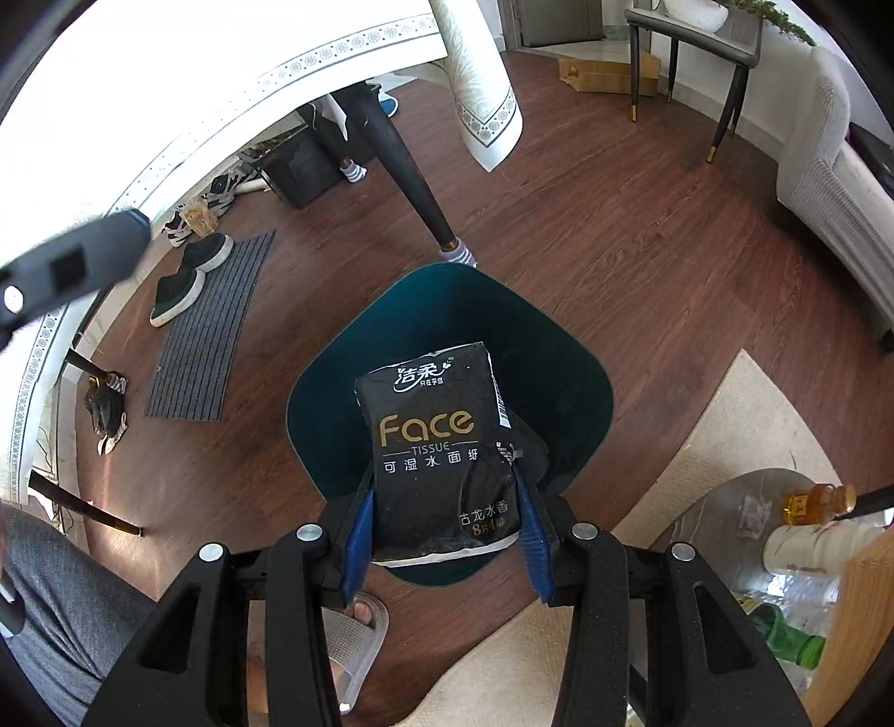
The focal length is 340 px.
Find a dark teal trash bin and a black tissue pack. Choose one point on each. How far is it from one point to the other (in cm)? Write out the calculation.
Dark teal trash bin: at (554, 385), depth: about 33.2 cm
Black tissue pack: at (436, 418), depth: about 11.0 cm
Gap across the image: about 11.1 cm
Depth gap = 33.2 - 11.0 = 22.2 cm
Distance = sqrt(gap across the image^2 + depth gap^2) = sqrt(11.1^2 + 22.2^2) = 24.8 cm
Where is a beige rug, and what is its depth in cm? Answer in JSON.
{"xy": [504, 670], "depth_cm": 36.8}
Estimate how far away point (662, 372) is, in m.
0.50
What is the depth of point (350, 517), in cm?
8.5
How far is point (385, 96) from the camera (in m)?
1.07
